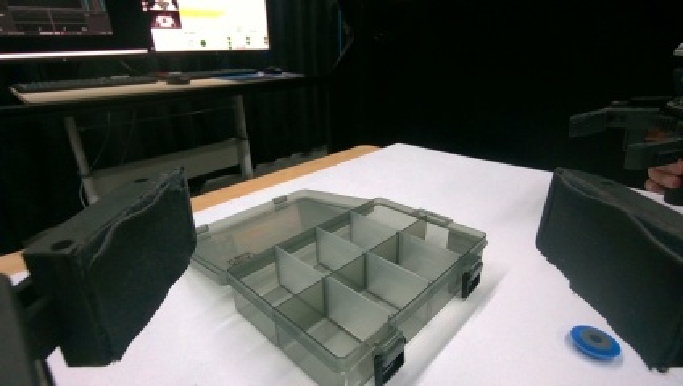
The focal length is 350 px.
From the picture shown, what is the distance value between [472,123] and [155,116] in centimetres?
160.5

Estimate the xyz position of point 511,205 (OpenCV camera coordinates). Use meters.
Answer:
(0.232, 0.016, 0.476)

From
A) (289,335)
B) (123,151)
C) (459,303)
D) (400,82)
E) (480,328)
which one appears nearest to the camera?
(289,335)

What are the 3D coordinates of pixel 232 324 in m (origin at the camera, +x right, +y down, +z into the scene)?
(-0.088, 0.105, 0.280)

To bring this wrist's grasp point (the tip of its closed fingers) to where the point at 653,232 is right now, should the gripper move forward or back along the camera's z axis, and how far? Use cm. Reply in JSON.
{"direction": "back", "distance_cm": 4.3}

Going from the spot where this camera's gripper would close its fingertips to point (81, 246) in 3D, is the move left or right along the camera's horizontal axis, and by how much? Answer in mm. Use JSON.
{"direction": "left", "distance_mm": 48}

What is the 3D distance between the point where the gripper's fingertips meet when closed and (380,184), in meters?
0.455

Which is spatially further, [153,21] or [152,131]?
[152,131]

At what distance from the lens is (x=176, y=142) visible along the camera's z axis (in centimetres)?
196.6

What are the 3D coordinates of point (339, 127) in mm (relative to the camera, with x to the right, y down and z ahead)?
(-13, -305, 1631)

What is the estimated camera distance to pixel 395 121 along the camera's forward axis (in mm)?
1416

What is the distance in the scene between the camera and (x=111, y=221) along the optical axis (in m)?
0.066

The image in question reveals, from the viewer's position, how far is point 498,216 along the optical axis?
1.467ft

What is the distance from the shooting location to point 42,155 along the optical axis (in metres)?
1.434

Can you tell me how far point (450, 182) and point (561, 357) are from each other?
1.122 feet

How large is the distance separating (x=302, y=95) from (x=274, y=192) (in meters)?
2.236

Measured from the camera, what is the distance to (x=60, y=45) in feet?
4.345

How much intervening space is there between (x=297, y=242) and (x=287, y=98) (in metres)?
2.372

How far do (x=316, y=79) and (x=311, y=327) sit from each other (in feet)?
4.550

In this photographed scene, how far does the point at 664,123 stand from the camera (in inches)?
14.10

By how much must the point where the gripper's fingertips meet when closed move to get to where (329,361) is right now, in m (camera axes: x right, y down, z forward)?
(-0.012, 0.102, 0.093)

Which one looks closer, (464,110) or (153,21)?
(464,110)

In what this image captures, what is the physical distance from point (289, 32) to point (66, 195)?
5.403ft

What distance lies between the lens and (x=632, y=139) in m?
0.384

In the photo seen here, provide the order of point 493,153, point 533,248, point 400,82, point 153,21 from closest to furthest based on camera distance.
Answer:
point 533,248
point 493,153
point 400,82
point 153,21

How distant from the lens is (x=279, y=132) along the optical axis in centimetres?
259.8

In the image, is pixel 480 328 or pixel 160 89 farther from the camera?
pixel 160 89
